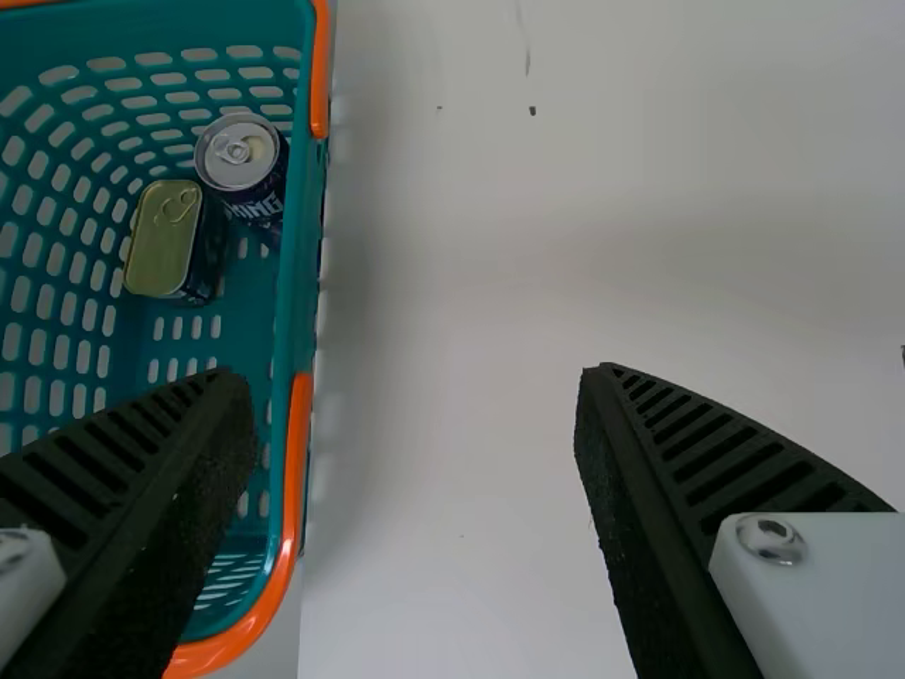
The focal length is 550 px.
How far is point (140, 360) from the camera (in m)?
0.47
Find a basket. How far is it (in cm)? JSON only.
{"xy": [111, 91], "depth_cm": 40.5}
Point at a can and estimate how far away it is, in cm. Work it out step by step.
Location: (241, 152)
Edge pixels: (235, 220), (245, 113)
Apparent size = sqrt((245 - 235)^2 + (220 - 113)^2) = 107 px
Actual size: about 6.7 cm
Distance = focal length * actual size / apparent size = 550 * 6.7 / 107 = 34.4 cm
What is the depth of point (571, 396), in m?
0.29
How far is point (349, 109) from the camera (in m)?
0.35
